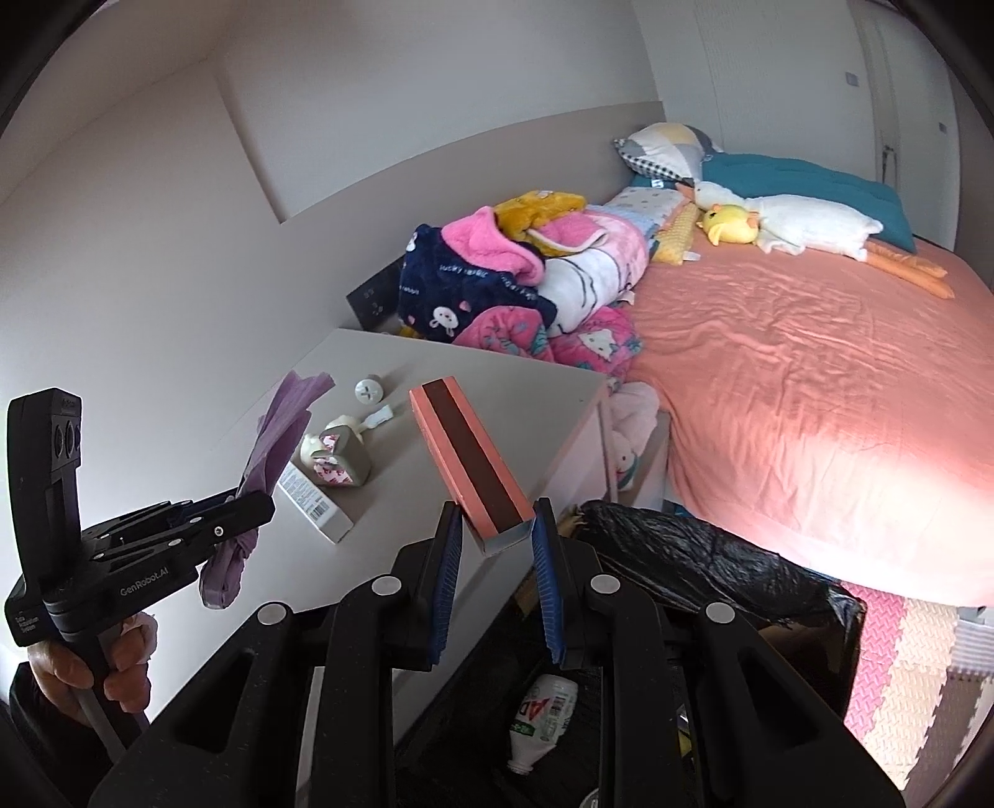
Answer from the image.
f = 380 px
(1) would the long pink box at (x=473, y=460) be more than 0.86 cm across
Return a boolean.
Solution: True
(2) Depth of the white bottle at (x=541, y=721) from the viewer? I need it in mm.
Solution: Maybe 347 mm.
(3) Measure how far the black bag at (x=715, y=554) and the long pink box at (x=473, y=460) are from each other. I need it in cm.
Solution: It comes to 28.6 cm.
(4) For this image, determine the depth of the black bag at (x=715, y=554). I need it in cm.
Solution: Somewhere near 29.1 cm.
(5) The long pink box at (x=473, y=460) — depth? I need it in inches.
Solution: Maybe 4.9 in.
